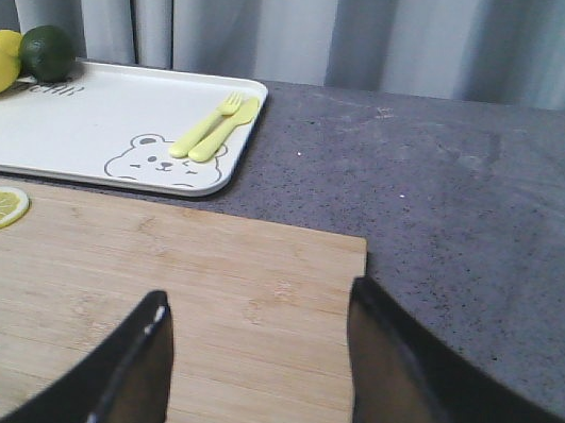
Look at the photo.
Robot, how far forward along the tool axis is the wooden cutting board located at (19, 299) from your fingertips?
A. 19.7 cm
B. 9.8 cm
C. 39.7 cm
A
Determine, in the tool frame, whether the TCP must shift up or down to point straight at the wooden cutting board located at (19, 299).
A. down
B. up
A
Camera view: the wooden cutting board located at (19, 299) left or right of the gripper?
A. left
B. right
A
